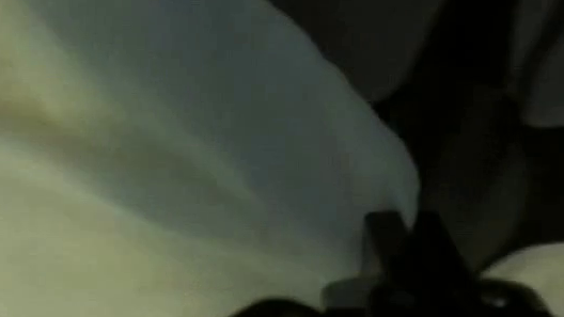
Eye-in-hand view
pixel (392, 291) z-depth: 5.1 in
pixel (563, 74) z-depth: 10.1 in
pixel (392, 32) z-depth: 9.7 in
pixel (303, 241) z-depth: 6.7 in
